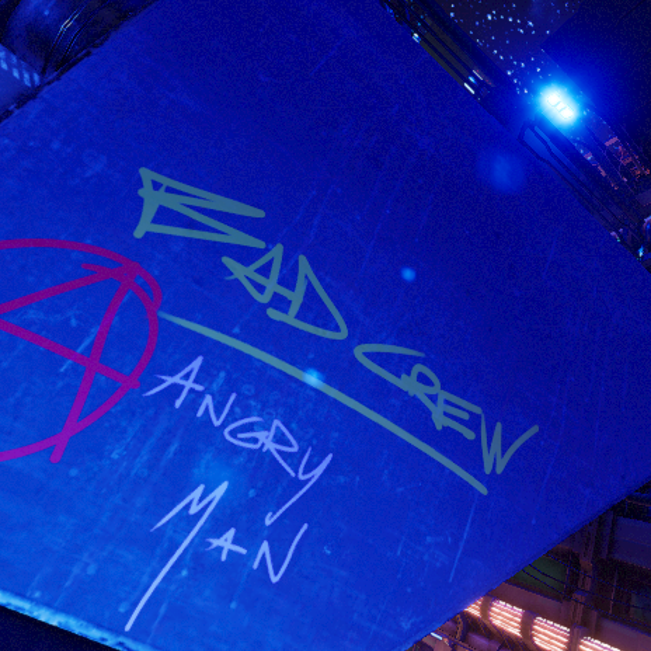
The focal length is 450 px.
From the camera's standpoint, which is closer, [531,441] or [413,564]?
[413,564]

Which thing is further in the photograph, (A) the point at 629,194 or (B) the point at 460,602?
(A) the point at 629,194

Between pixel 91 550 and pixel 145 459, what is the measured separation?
0.57m

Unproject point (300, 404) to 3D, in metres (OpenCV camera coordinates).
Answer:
(-0.18, 0.62, 3.58)

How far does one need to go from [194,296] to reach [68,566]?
5.97ft

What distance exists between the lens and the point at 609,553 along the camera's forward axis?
43.9ft

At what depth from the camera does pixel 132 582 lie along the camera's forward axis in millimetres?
2912

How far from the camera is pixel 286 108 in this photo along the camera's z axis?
4.15 m

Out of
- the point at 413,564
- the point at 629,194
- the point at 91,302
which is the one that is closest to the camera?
the point at 91,302

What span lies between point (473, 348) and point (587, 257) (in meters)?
2.50

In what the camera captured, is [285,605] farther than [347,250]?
No

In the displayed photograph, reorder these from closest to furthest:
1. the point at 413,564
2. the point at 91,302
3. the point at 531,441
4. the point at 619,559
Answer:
the point at 91,302 → the point at 413,564 → the point at 531,441 → the point at 619,559

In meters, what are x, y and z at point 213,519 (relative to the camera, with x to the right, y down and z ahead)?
(-0.74, 1.32, 3.16)

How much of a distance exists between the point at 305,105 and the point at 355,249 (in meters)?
1.45

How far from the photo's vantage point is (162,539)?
3.02 meters

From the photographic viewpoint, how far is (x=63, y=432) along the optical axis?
9.67 feet

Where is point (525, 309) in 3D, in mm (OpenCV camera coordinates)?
(2268, -186, 4866)

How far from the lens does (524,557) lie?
4.12 meters

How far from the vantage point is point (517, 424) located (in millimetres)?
4444

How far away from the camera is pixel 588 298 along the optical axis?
212 inches

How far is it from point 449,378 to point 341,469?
1390mm

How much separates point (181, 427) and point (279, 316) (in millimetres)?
1095

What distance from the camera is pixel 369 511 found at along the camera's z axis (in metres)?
3.62
